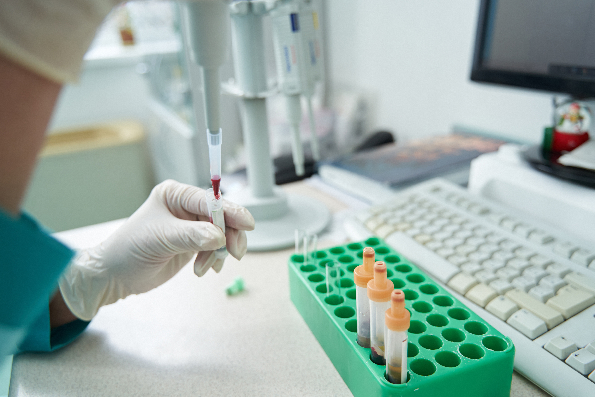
Q1. Depth reading at the spacebar key at (422,256)?
A1. 0.480 meters

Q2. Can you estimate how wide the plastic test tube with orange cap at (378,309) actually is?
A2. 0.011 meters

Q3. Measure the width of the clear glass test tube at (216,217) from the image.
A3. 0.011 meters

Q4. Do you think the white latex glove at (153,247) or the plastic test tube with orange cap at (378,309) is closer to the camera?
A4. The plastic test tube with orange cap

